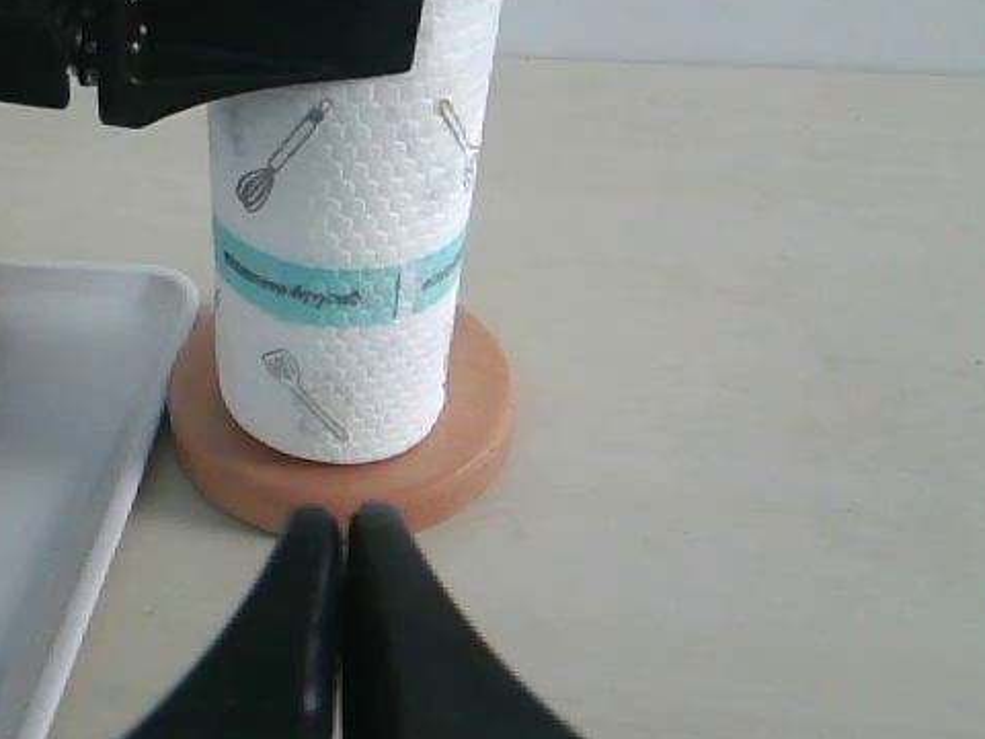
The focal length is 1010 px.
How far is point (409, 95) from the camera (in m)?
0.245
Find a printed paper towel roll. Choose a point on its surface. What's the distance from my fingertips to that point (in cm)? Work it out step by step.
Where the fingertips would meet: at (347, 577), depth ~ 12.0 cm
Printed paper towel roll: at (343, 181), depth ~ 25.8 cm
Ahead = object depth - fingertip depth = 25.8 - 12.0 = 13.8 cm
Right of the fingertips ~ -0.2 cm
Down from the fingertips ~ -6.4 cm
Distance = sqrt(ahead**2 + right**2 + down**2) = sqrt(13.8**2 + (-0.2)**2 + (-6.4)**2) = 15.2 cm
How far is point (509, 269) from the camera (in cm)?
46.2
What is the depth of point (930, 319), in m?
0.426
